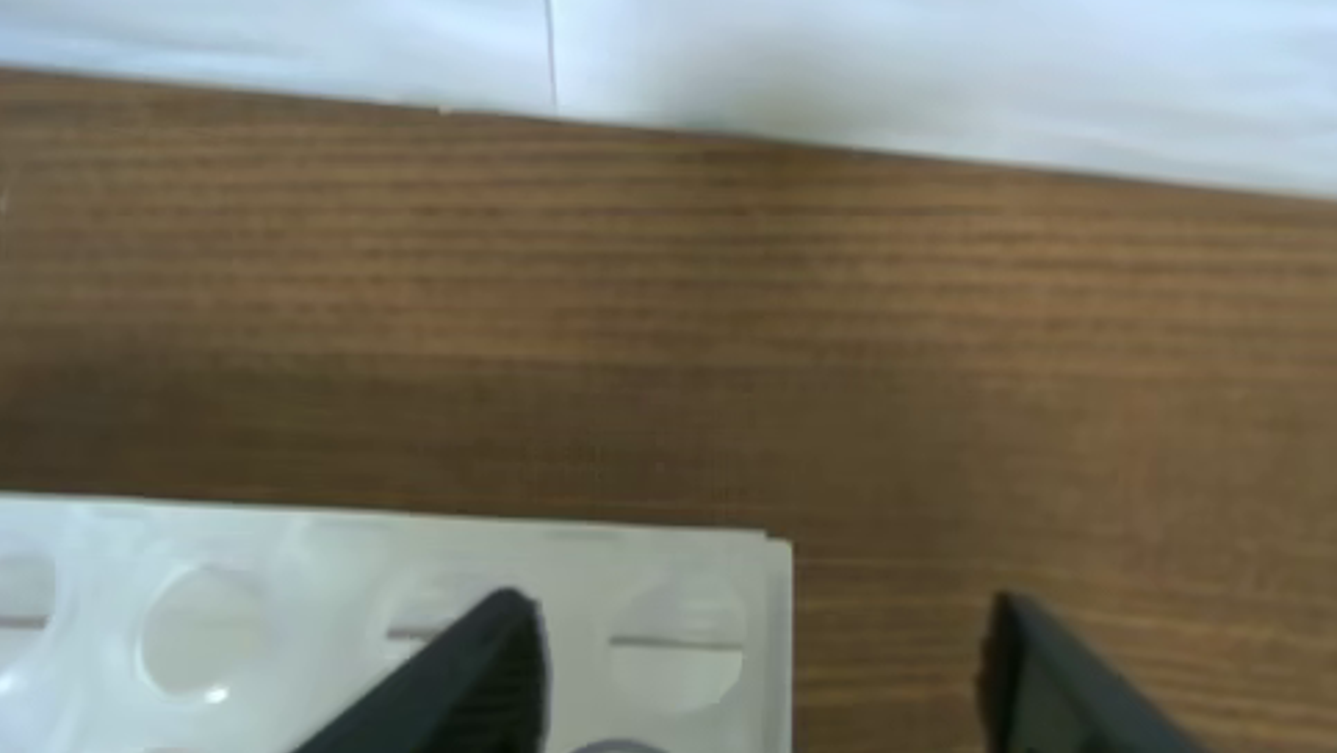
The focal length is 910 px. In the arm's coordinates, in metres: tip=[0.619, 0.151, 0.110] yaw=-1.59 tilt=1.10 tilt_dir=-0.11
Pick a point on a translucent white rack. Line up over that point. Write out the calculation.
Translucent white rack: pixel (128, 640)
Going straight down, the gripper lands at: (745, 680)
Error right in the image ≈ -0.080 m
Error up in the image ≈ 0.000 m
Image right, in the arm's axes = (cos(yaw), sin(yaw)) = (cos(-1.59), sin(-1.59)) = (-0.019, -1.000)
Image up, in the arm's axes = (-sin(yaw), cos(yaw)) = (1.000, -0.019)
Move = error right × image right + error up × image up = -0.080 × (-0.019, -1.000) + 0.000 × (1.000, -0.019) = (0.002, 0.080) m
Goal = tip + move = (0.619, 0.151) + (0.002, 0.080) = (0.621, 0.231) m
Distance to move = √(0.002² + 0.080²) = 0.080 m
Lined up to begin with (within 0.02 m)? 0.080 ≥ 0.02, so no
